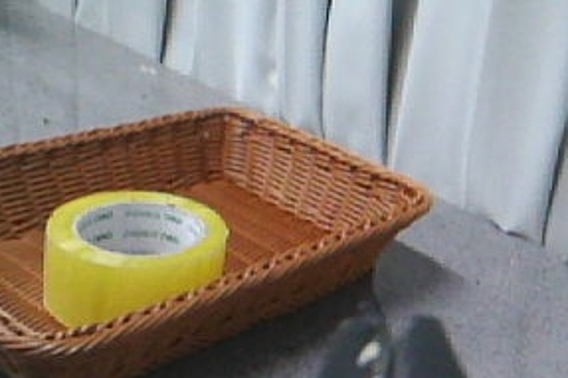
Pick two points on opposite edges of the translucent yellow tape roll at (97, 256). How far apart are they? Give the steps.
Physical span ≈ 11.0 cm
Opposite edges: (44, 275), (219, 217)
Span in the image = √((219 - 44)² + (275 - 217)²) = 184 px
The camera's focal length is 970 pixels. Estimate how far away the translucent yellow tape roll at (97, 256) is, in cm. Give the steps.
Depth = focal length × physical span / span in the image = 970 × 11.0 / 184 = 58.0 cm
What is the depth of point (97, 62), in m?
1.111
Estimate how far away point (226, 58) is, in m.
1.061
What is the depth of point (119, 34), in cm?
118.1
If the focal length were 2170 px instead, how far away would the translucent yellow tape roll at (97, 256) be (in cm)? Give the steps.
Depth = focal length × physical span / span in the image = 2170 × 11.0 / 184 = 129.7 cm
